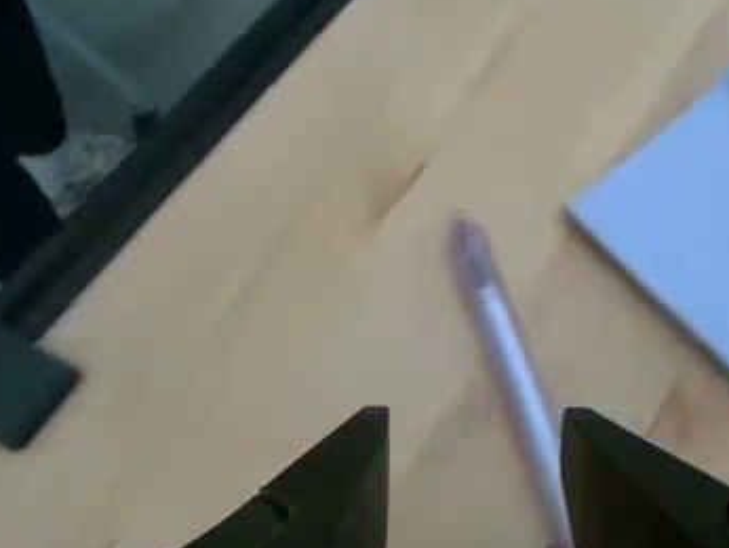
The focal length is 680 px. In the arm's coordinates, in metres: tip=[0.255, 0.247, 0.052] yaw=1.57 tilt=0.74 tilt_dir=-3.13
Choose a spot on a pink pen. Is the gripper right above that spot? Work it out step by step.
Pink pen: at (477, 270)
Where the gripper would land: (460, 485)
Gap right in the picture: about 0.005 m
Gap up in the picture: about 0.057 m
Picture right, in the arm's axes = (cos(yaw), sin(yaw)) = (cos(1.57), sin(1.57)) = (0.001, 1.000)
Picture up, in the arm's axes = (-sin(yaw), cos(yaw)) = (-1.000, 0.001)
Move = gap right * picture right + gap up * picture up = 0.005 * (0.001, 1.000) + 0.057 * (-1.000, 0.001) = (-0.057, 0.005) m
Target = tip + move = (0.255, 0.247) + (-0.057, 0.005) = (0.198, 0.252) m
Distance to move = sqrt((-0.057)^2 + 0.005^2) = 0.057 m
Lined up (within 0.02 m)? 0.057 >= 0.02, so no
